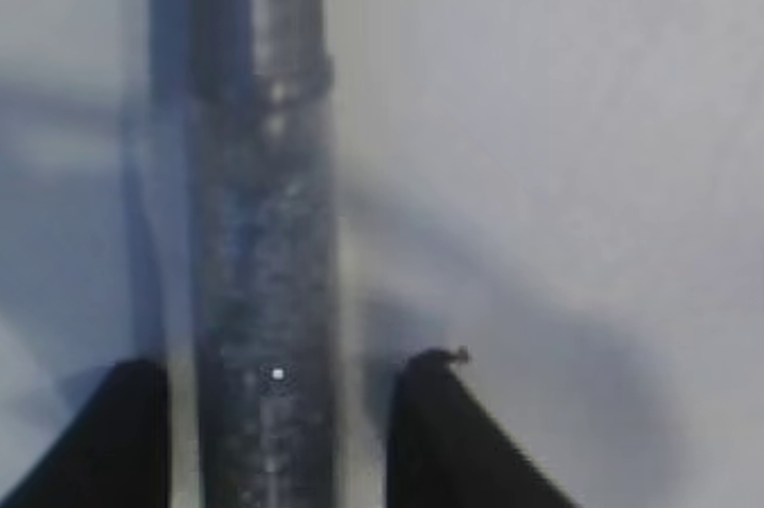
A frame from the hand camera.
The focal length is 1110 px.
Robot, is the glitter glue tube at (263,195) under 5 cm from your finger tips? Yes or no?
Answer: yes
